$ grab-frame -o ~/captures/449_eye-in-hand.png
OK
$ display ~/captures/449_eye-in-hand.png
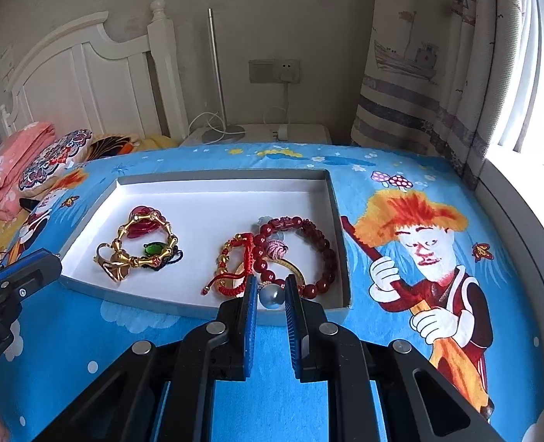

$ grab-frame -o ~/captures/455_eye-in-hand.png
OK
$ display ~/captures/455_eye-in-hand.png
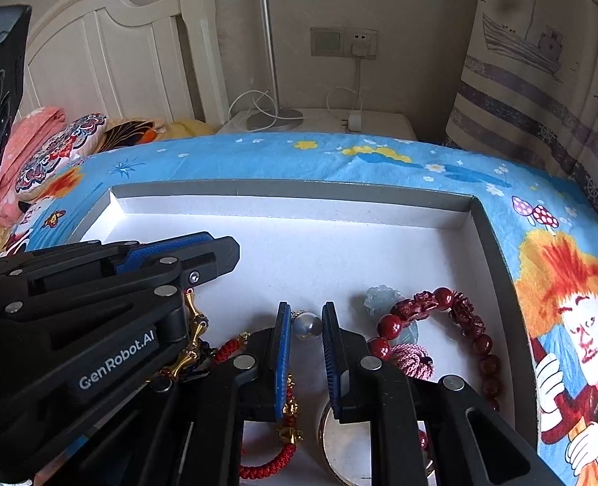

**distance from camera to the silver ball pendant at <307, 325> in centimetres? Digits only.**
11.9

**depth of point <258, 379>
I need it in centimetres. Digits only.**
7.2

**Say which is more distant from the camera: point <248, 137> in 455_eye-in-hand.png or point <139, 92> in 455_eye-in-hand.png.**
point <139, 92> in 455_eye-in-hand.png

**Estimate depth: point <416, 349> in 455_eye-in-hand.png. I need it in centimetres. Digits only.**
10.2

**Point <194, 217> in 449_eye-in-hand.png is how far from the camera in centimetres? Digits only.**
26.2

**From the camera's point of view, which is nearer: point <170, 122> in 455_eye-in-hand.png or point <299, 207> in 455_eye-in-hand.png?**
point <299, 207> in 455_eye-in-hand.png

